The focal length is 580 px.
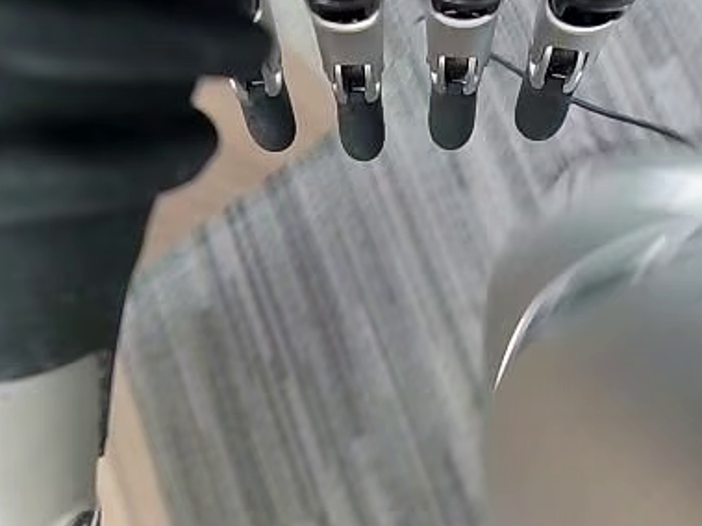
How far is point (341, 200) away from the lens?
2.296 feet

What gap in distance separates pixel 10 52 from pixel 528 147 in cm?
64.2

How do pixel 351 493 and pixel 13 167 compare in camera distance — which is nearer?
pixel 13 167

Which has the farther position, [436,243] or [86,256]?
[436,243]

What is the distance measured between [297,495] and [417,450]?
15.7cm

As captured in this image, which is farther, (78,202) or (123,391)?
(123,391)

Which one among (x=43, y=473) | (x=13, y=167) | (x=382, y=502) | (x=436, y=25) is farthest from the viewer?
(x=382, y=502)

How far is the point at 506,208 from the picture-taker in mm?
645

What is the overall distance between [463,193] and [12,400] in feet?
2.039

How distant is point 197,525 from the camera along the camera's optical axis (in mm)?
722

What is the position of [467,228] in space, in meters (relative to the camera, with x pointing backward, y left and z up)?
(-0.655, -0.129, 0.038)

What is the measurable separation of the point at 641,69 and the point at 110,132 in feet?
2.210

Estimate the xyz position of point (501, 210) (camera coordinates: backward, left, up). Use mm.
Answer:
(-646, -164, 58)

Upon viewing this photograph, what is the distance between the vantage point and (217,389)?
0.729m

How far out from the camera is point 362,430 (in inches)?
26.51

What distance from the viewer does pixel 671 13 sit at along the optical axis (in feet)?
2.022

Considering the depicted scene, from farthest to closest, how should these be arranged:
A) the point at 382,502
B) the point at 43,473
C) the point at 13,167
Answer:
1. the point at 382,502
2. the point at 43,473
3. the point at 13,167

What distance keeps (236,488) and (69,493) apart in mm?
685

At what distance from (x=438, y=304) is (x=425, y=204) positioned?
11.5cm

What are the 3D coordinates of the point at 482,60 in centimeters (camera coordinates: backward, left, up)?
(-16.2, -3.6, 5.5)

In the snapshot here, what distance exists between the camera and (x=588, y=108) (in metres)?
0.631

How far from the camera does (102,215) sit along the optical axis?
0.208ft

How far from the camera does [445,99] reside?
0.572 feet
